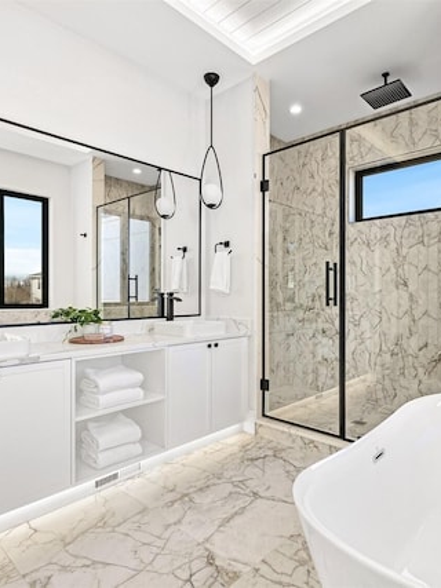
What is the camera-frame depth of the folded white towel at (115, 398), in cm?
229.5
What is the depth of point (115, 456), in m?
2.27
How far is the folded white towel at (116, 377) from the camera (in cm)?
232.4
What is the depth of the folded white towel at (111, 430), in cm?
233.2
